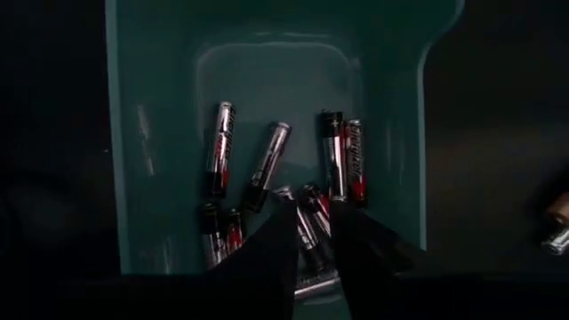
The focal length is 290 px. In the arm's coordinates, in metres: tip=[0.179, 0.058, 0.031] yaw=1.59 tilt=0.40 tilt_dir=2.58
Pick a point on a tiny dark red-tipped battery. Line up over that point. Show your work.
Tiny dark red-tipped battery: pixel (354, 129)
Spot straight below the gripper: (290, 199)
Gap right in the picture: about 0.027 m
Gap up in the picture: about 0.034 m
Picture right, in the arm's axes = (cos(yaw), sin(yaw)) = (cos(1.59), sin(1.59)) = (-0.019, 1.000)
Picture up, in the arm's axes = (-sin(yaw), cos(yaw)) = (-1.000, -0.019)
Move = gap right * picture right + gap up * picture up = 0.027 * (-0.019, 1.000) + 0.034 * (-1.000, -0.019) = (-0.035, 0.026) m
New position = tip + move = (0.179, 0.058) + (-0.035, 0.026) = (0.144, 0.084) m
Length of the move = sqrt((-0.035)^2 + 0.026^2) = 0.044 m
Lined up to begin with (within 0.02 m)? 0.044 >= 0.02, so no
